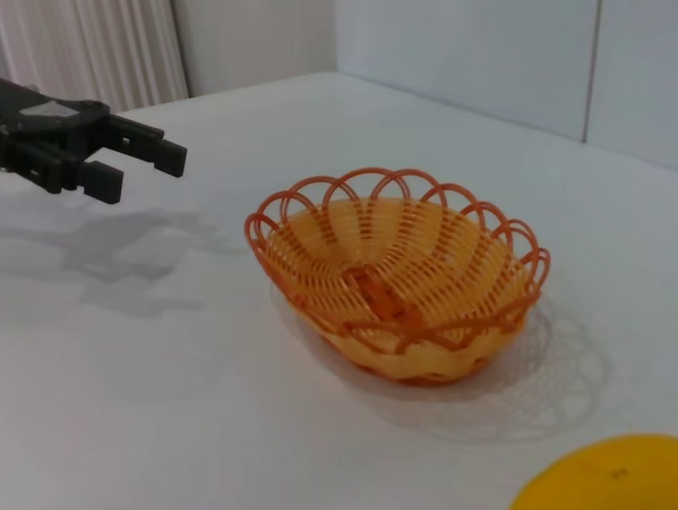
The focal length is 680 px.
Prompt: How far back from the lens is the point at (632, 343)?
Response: 0.308 meters.

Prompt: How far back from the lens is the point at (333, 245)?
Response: 0.387 meters.

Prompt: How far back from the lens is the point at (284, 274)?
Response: 0.354 meters.

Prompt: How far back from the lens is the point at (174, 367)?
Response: 0.321 meters.

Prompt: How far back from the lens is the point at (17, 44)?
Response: 1.590 meters.

